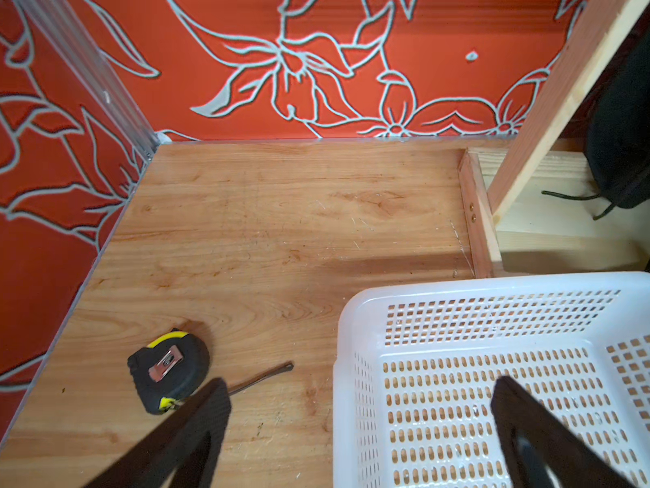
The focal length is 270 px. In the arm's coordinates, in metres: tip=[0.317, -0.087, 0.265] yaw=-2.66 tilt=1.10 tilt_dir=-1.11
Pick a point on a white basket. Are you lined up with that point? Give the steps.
White basket: at (607, 343)
Spot straight below the gripper: (354, 422)
Gap right in the image ≈ 0.302 m
Gap up in the image ≈ 0.078 m
Image right, in the arm's axes = (cos(yaw), sin(yaw)) = (cos(-2.66), sin(-2.66)) = (-0.886, -0.463)
Image up, in the arm's axes = (-sin(yaw), cos(yaw)) = (0.463, -0.886)
Move = gap right × image right + gap up × image up = 0.302 × (-0.886, -0.463) + 0.078 × (0.463, -0.886) = (-0.231, -0.209) m
Target = tip + move = (0.317, -0.087) + (-0.231, -0.209) = (0.086, -0.296) m
Length of the move = √((-0.231)² + (-0.209)²) = 0.312 m
Lined up (within 0.02 m)? 0.312 ≥ 0.02, so no
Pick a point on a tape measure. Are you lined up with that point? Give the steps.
Tape measure: at (168, 367)
Spot straight below the gripper: (354, 422)
Gap right in the image ≈ -0.200 m
Gap up in the image ≈ 0.053 m
Image right, in the arm's axes = (cos(yaw), sin(yaw)) = (cos(-2.66), sin(-2.66)) = (-0.886, -0.463)
Image up, in the arm's axes = (-sin(yaw), cos(yaw)) = (0.463, -0.886)
Move = gap right × image right + gap up × image up = -0.200 × (-0.886, -0.463) + 0.053 × (0.463, -0.886) = (0.202, 0.046) m
Target = tip + move = (0.317, -0.087) + (0.202, 0.046) = (0.519, -0.041) m
Length of the move = √(0.202² + 0.046²) = 0.207 m
Lined up (within 0.02 m)? 0.207 ≥ 0.02, so no
